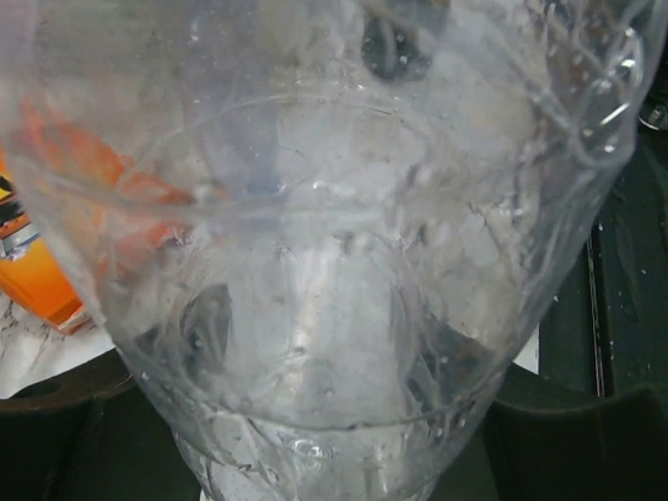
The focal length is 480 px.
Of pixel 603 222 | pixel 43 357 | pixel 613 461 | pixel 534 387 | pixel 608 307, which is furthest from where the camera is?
pixel 603 222

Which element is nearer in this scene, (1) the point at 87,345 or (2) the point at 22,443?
(2) the point at 22,443

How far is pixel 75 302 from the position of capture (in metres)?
0.26

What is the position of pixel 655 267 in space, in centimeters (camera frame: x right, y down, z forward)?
(19.9, 1.0, 29.6)

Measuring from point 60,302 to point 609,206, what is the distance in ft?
1.12

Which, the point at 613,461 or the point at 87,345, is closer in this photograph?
the point at 613,461

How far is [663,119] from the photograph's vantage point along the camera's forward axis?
353 mm

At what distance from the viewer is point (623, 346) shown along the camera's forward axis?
26.9cm

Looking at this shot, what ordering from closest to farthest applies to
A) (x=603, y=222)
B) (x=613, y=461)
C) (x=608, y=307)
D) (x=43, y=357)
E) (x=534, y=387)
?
(x=613, y=461) < (x=534, y=387) < (x=43, y=357) < (x=608, y=307) < (x=603, y=222)

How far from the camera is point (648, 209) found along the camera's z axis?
32.0 cm

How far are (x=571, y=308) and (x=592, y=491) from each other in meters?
0.27

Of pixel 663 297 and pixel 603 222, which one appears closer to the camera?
pixel 663 297

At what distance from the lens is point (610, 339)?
0.27 metres

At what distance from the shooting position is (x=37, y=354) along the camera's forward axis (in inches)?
10.32

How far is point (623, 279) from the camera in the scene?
0.959ft

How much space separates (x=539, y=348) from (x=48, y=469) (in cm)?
26.3

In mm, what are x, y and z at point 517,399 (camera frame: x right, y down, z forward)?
(26, 21, 68)

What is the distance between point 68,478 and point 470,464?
0.172 feet

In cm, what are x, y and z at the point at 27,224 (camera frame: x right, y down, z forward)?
(-18.4, -1.6, 28.4)

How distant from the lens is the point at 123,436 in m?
0.07

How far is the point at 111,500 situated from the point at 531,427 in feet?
0.20

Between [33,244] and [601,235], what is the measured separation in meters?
0.35

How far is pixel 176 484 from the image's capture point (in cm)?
9.7
